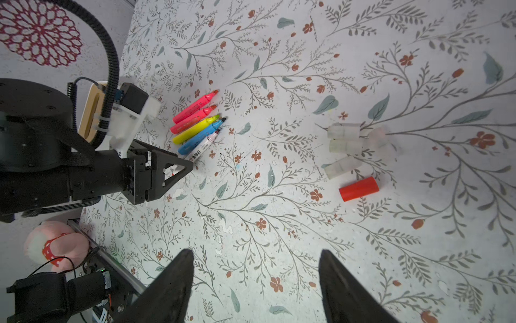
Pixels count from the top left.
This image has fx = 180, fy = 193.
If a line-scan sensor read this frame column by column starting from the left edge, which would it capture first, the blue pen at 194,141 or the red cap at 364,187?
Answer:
the blue pen
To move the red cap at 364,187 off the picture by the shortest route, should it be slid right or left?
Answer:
right
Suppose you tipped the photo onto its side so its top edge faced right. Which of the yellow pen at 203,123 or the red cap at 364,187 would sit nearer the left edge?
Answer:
the red cap
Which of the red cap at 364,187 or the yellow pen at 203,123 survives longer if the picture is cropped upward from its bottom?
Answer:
the yellow pen
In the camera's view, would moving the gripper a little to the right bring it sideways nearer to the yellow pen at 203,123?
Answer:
no
